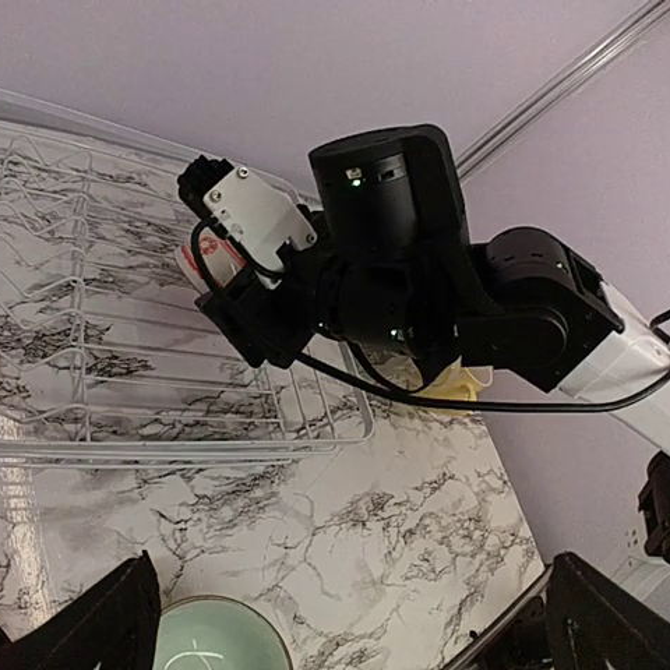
[request] Would the dish rack located at [53, 342] have to move leftward in the picture to reach its centre?
[reply] no
[request] To centre the green plate located at [208, 631] in the frame, would a right or left pan of the camera help?
[reply] left
[request] Where would you grab the green plate located at [208, 631], its right or left side, to pull it out toward the nearest side edge of the image?
[reply] left
